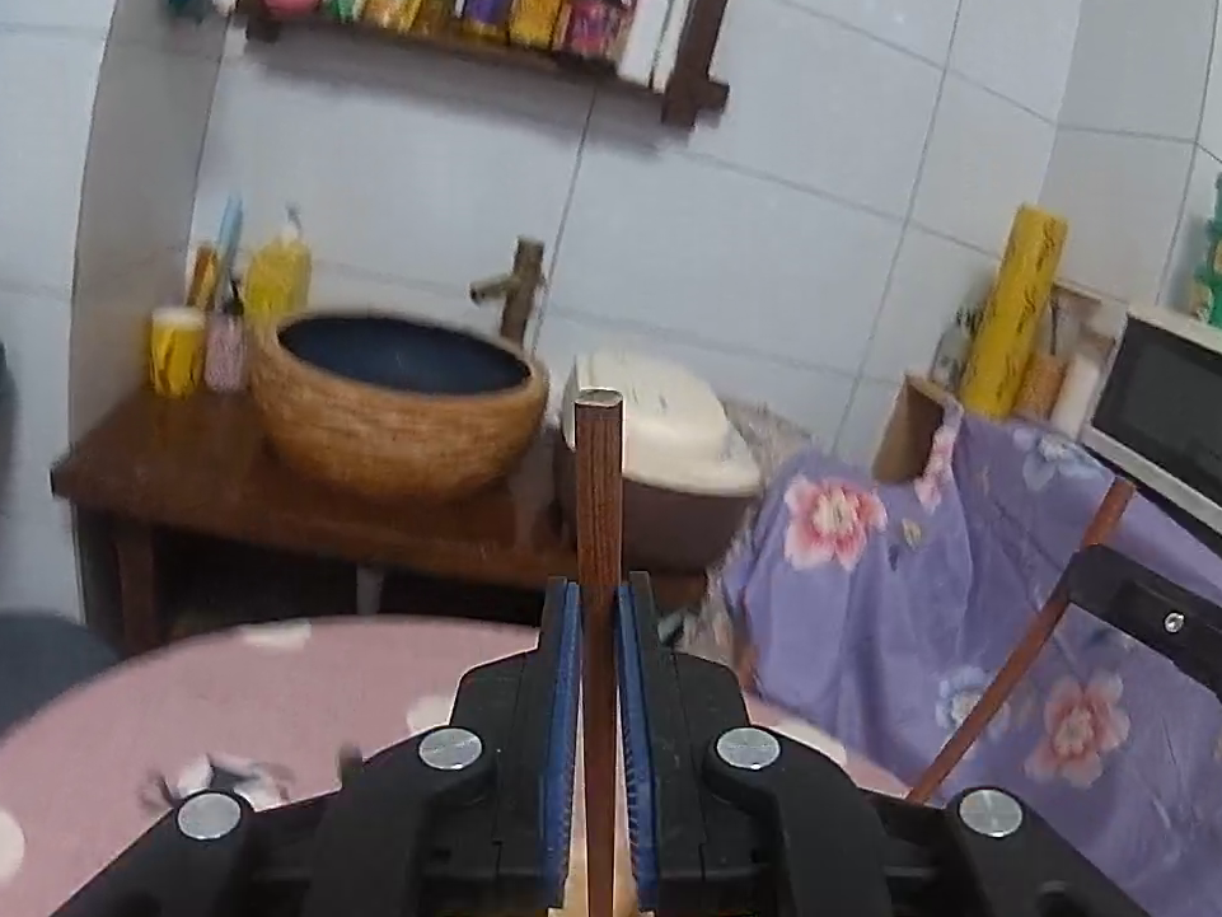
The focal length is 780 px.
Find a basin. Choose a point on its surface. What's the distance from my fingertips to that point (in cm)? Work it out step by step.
Where the fingertips would meet: at (597, 603), depth: about 13.1 cm
Basin: at (374, 403), depth: about 80.7 cm
Forward = object depth - fingertip depth = 80.7 - 13.1 = 67.6 cm
Right of the fingertips: about -23.8 cm
Down from the fingertips: about -3.0 cm
Straight-line distance = sqrt(forward^2 + right^2 + down^2) = sqrt(67.6^2 + (-23.8)^2 + (-3.0)^2) = 71.7 cm
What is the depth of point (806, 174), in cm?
124.8
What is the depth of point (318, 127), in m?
1.095
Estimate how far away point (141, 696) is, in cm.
48.4
